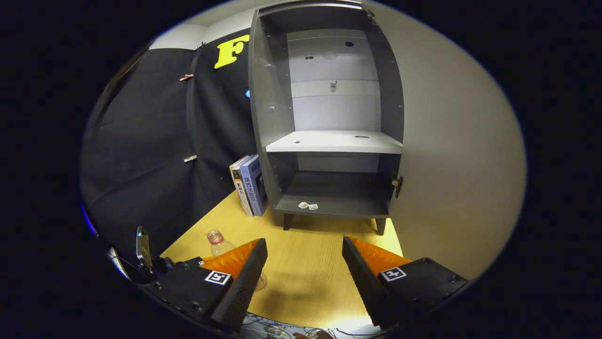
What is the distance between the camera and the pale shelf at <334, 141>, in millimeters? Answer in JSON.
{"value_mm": 352}
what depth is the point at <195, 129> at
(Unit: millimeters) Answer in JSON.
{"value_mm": 856}
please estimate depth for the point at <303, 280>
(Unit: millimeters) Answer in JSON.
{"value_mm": 308}
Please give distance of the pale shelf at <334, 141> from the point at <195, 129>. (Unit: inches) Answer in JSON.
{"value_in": 40.3}
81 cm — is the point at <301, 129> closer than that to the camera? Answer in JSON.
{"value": true}
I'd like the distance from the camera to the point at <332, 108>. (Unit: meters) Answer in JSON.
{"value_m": 0.494}
